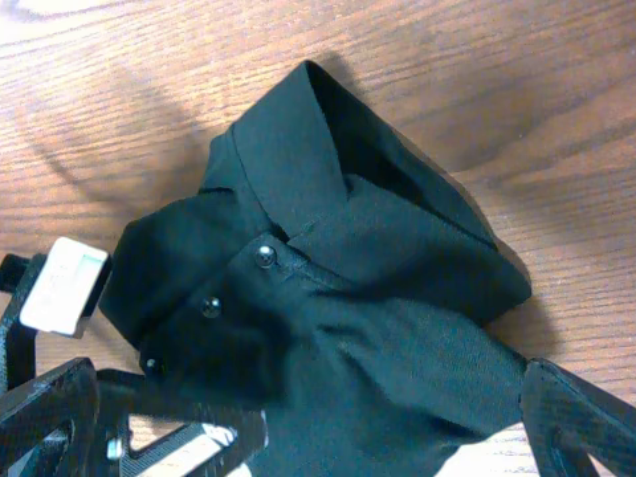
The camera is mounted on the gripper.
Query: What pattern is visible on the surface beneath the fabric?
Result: The surface displays a brown wood grain pattern.
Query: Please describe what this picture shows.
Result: A crumpled dark green garment with buttons lies on a wooden surface, with parts of a black gripper visible along the lower edges of the view.
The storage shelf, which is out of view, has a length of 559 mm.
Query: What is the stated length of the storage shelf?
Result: 559 mm
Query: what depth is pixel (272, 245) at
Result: 9.3 inches
